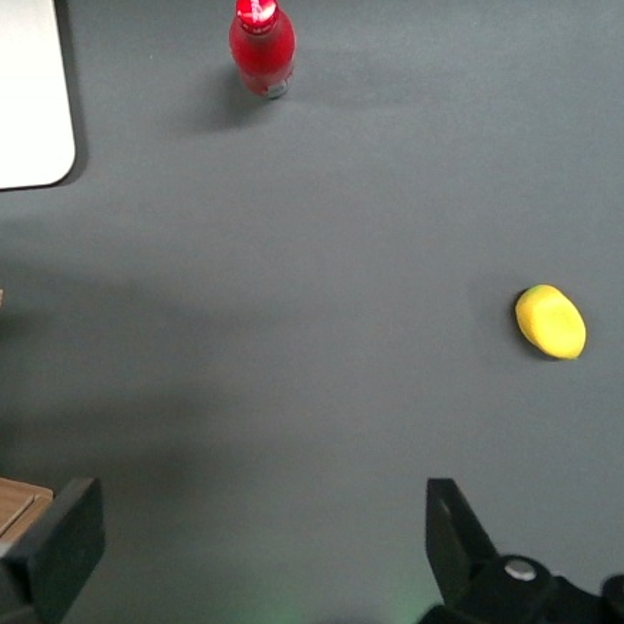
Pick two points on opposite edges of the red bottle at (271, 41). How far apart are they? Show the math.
Physical size ~ 5.1 cm
Endpoints: (228, 41), (295, 41)
Size in pixels = 295 - 228 = 67 px
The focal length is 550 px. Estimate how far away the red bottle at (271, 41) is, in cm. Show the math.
Distance = focal length * physical size / size in pixels = 550 * 5.1 / 67 = 41.9 cm
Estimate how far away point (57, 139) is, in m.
0.548
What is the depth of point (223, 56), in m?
0.541
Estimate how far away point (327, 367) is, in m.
0.598
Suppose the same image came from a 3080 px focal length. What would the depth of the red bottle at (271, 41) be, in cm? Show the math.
Distance = focal length * physical size / size in pixels = 3080 * 5.1 / 67 = 234.4 cm
